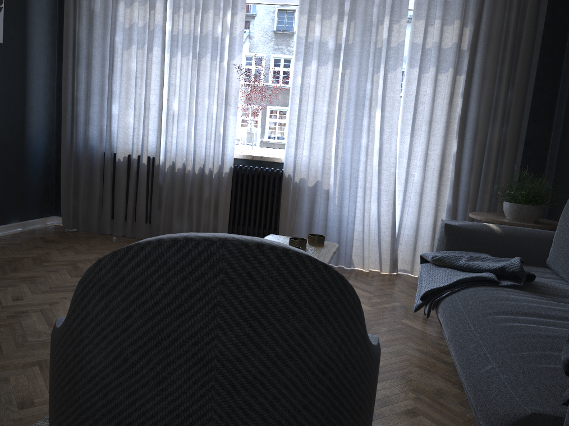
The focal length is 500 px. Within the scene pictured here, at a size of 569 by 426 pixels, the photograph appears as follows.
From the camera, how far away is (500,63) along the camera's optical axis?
3735 mm

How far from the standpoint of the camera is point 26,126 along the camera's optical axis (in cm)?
429

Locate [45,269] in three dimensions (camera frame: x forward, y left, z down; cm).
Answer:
(325, 156, 37)

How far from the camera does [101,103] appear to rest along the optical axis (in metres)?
4.37

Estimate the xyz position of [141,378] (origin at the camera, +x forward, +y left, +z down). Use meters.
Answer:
(0.70, 0.20, 0.23)

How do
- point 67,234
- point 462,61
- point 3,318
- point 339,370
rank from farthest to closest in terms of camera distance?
point 67,234 > point 462,61 > point 3,318 > point 339,370

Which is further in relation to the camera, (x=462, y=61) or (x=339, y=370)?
(x=462, y=61)

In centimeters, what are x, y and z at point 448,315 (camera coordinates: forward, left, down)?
(200, -66, 41)

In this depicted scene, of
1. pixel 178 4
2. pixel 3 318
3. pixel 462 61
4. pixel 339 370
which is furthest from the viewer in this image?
pixel 178 4

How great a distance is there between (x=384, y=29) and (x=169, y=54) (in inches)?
69.8

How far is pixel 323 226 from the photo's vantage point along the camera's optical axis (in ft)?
13.3

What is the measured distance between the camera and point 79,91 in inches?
175

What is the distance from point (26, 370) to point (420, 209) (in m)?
2.97

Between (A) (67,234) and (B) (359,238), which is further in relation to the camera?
(A) (67,234)

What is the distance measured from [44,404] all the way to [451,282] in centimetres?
168

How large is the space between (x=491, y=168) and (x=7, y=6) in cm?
397

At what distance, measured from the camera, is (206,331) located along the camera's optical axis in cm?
66

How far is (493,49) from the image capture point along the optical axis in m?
3.70

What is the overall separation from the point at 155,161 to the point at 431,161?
2.32 metres

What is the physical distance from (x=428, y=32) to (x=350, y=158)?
1.10m

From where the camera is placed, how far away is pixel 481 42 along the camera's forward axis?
12.3ft

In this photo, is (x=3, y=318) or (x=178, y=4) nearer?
(x=3, y=318)

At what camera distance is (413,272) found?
3.99 m
